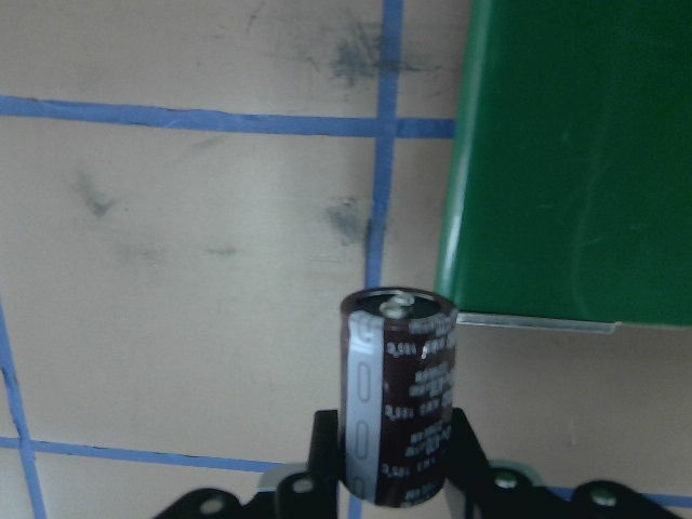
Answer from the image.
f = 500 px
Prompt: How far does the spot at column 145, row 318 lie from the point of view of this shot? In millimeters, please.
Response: 318 millimeters

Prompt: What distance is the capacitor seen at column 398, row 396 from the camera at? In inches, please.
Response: 4.9 inches

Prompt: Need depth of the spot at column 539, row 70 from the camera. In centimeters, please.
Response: 19.2 centimeters

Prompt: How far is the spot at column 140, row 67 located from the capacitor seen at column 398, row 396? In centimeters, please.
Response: 23.1 centimeters

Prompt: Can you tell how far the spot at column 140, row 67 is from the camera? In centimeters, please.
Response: 26.5 centimeters

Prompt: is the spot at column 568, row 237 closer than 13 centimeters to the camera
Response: No

